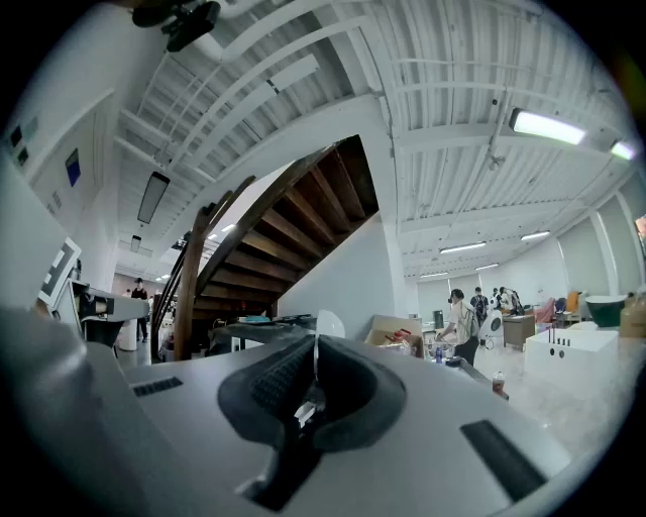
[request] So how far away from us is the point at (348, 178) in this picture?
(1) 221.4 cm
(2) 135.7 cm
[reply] 2
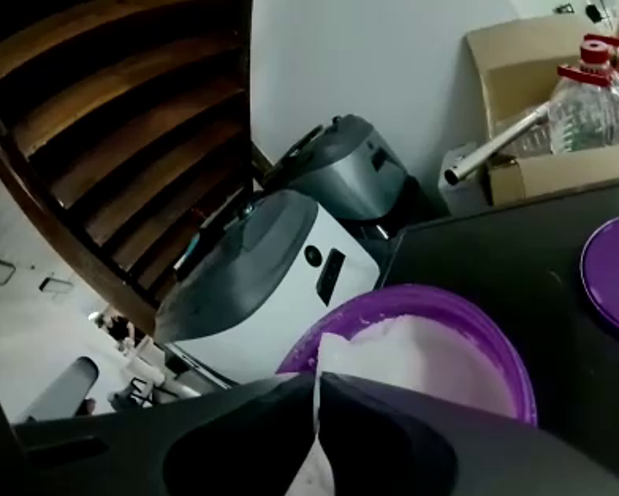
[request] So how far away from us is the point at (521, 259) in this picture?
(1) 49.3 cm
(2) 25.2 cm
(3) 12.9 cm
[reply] 2
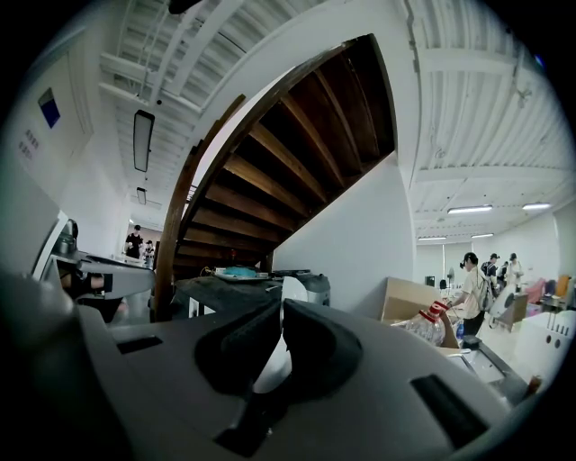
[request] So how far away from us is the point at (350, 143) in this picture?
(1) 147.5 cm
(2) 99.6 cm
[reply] 2
